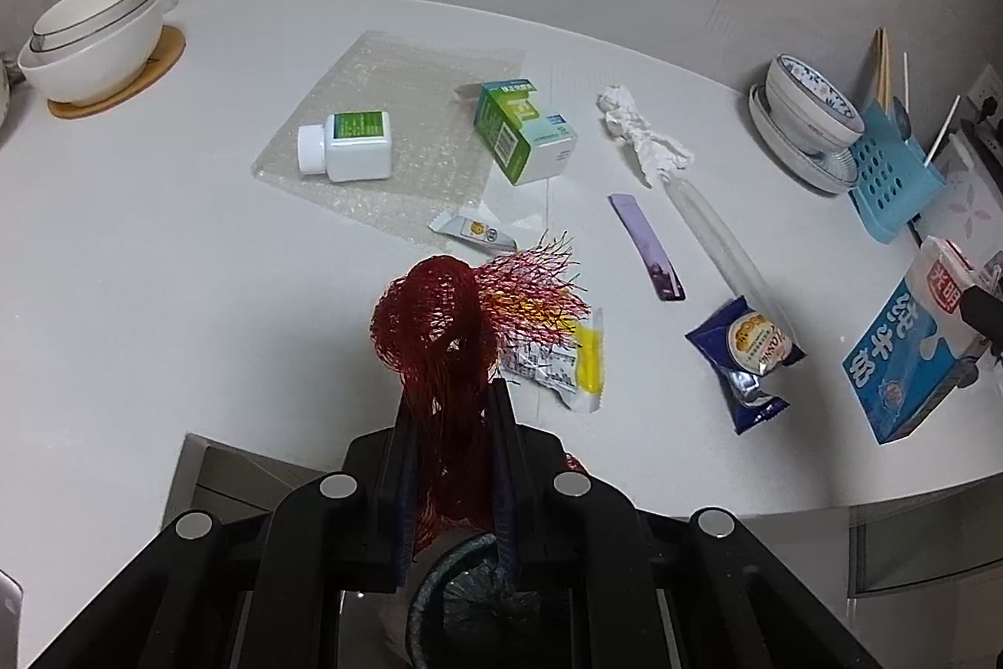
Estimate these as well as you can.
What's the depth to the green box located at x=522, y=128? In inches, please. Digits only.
13.2

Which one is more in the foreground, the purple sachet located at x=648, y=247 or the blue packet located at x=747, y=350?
blue packet

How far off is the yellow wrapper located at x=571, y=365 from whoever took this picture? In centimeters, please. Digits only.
27.2

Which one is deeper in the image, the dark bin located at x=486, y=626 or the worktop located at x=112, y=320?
dark bin

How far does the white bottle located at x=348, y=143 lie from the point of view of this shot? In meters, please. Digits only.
0.313

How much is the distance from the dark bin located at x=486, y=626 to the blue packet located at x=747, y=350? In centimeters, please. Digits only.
65.0

